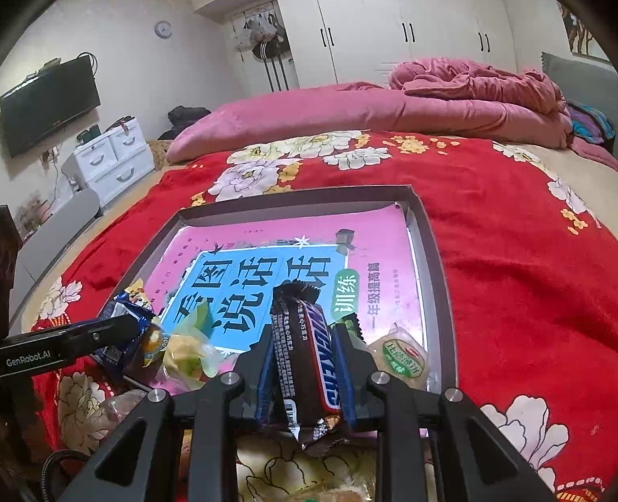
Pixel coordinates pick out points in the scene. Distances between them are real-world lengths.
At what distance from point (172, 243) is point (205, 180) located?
21.4cm

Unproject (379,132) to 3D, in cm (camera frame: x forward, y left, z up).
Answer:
(44.8, -14.3, 24.5)

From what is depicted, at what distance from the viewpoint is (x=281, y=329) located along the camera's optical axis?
9.9 centimetres

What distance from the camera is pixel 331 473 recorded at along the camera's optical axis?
3.43 inches

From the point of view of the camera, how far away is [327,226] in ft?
0.834

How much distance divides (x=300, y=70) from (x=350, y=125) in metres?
2.234

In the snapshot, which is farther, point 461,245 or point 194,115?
point 194,115

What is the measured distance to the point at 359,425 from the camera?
2.32 inches

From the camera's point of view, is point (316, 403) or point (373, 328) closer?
point (316, 403)

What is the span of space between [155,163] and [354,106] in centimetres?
149.7

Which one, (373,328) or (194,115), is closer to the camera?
(373,328)

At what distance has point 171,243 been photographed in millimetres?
291

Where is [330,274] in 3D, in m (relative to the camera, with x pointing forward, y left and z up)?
(0.203, -0.018, -0.020)

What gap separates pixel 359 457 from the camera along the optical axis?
0.092 metres

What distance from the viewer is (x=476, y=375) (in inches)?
4.27

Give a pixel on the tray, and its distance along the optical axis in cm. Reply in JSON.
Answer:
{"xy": [293, 198], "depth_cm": 27.6}

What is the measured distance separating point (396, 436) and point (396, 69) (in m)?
1.036

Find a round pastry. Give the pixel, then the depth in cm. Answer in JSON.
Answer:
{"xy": [400, 356], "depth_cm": 10.6}

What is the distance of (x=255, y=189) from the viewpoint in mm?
368
